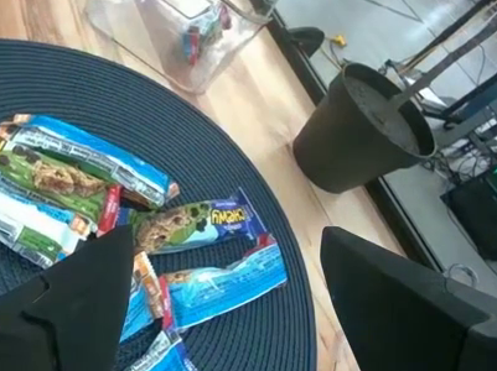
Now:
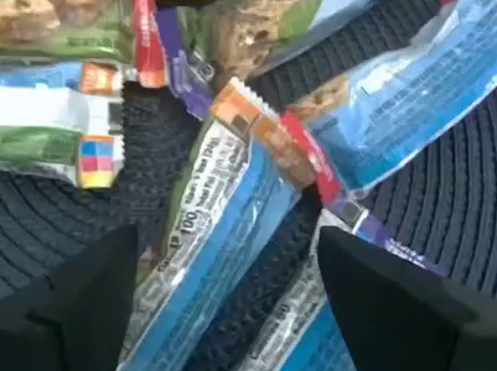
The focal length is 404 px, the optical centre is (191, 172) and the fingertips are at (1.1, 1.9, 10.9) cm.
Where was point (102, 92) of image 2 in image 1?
[78, 231]
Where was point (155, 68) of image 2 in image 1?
[106, 230]
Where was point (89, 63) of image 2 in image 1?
[77, 215]
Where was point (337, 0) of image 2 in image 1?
[200, 235]
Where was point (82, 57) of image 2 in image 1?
[75, 210]
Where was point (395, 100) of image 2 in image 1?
[209, 289]
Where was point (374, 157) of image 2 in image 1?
[192, 313]
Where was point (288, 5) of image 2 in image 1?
[178, 228]
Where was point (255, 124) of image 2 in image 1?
[145, 277]
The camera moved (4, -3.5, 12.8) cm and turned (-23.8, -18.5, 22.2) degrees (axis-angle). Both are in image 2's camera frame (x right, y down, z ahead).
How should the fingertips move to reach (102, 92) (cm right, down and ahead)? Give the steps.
Match in image 1: (78, 231)
Lens distortion: small
With the camera's turn undone = (78, 231) rotated by (23.8, 18.5, -22.2) degrees = (207, 77)
Disparity in x = 207 - 102 = 105 px
Pixels from centre = 207 - 191 = 16 px
Depth = (focal length * move right - pixels from centre * move ahead) / disparity = (404 * 4 - 16 * 12.8) / 105 = (1616 - 204.8) / 105 = 1411.2 / 105 = 13.4 cm
Right of the camera = (x - centre x) * depth / focal length = (102 - 191) * 13.4 / 404 = -3.0 cm
Down from the camera = (y - centre y) * depth / focal length = (92 - 172) * 13.4 / 404 = -2.7 cm
Offset = (right, down, depth) - fingertips = (-3.0, -2.7, 13.4) - (1.1, 1.9, 10.9) = (-4.1, -4.6, 2.5) cm
Would closing now pinch that exact spot? no
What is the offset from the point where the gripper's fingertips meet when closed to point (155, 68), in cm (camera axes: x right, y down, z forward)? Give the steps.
Match in image 1: (106, 230)
Lens distortion: small
With the camera's turn undone = (106, 230) rotated by (23.8, 18.5, -22.2) degrees = (231, 65)
Disparity in x = 231 - 155 = 76 px
Pixels from centre = 231 - 191 = 40 px
Depth = (focal length * move right - pixels from centre * move ahead) / disparity = (404 * 4 - 40 * 12.8) / 76 = (1616 - 512) / 76 = 1104 / 76 = 14.5 cm
Right of the camera = (x - centre x) * depth / focal length = (155 - 191) * 14.5 / 404 = -1.3 cm
Down from the camera = (y - centre y) * depth / focal length = (68 - 172) * 14.5 / 404 = -3.7 cm
Offset = (right, down, depth) - fingertips = (-1.3, -3.7, 14.5) - (1.1, 1.9, 10.9) = (-2.4, -5.6, 3.6) cm
Would closing now pinch that exact spot? no
